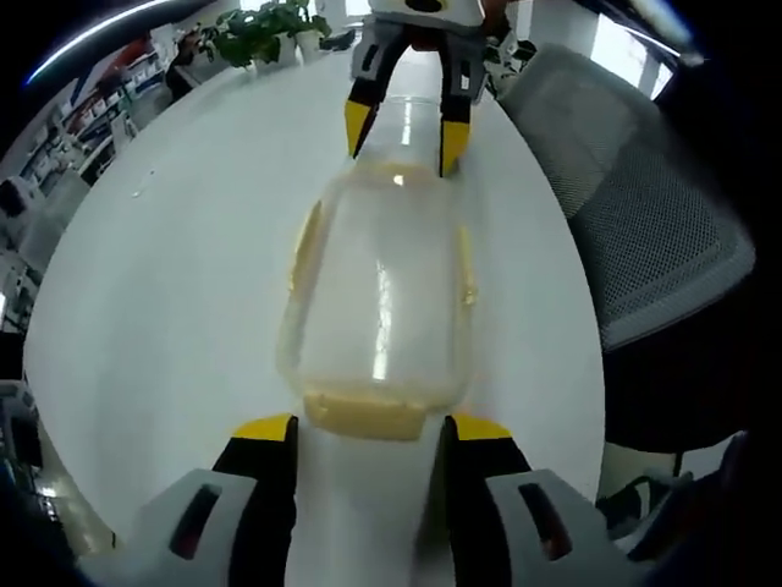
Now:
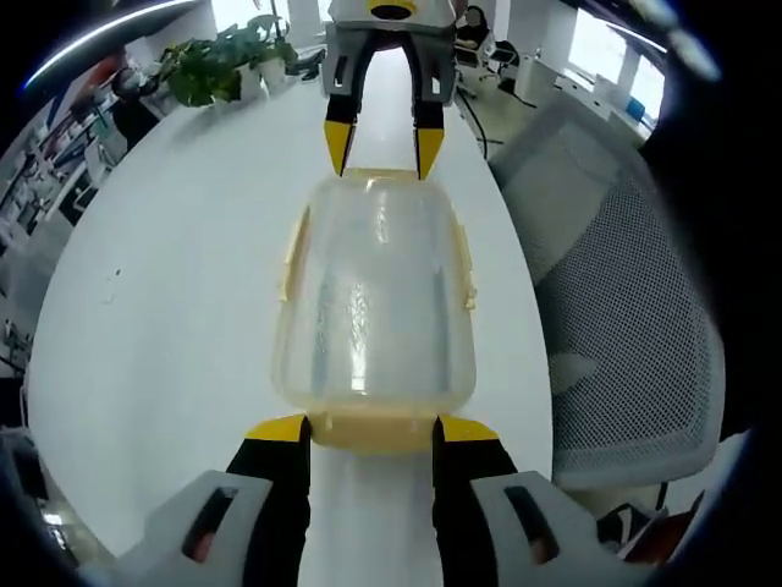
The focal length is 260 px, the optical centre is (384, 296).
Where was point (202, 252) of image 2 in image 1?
[244, 140]
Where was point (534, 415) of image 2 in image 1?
[558, 249]
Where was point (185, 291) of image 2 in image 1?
[223, 164]
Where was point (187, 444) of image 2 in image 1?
[184, 274]
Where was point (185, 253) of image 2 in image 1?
[226, 145]
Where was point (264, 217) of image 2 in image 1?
[304, 116]
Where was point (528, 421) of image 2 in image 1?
[553, 253]
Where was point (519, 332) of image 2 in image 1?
[530, 186]
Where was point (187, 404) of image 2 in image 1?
[200, 236]
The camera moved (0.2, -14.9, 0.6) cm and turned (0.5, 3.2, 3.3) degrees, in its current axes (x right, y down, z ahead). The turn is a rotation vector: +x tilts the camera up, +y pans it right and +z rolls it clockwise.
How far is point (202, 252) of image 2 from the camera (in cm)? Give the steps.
Same point in image 1: (244, 140)
Lens distortion: too large to triangulate
Depth ~ 26.1 cm
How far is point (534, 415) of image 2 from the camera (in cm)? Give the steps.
Same point in image 1: (558, 249)
Lens distortion: too large to triangulate
Depth ~ 18.1 cm
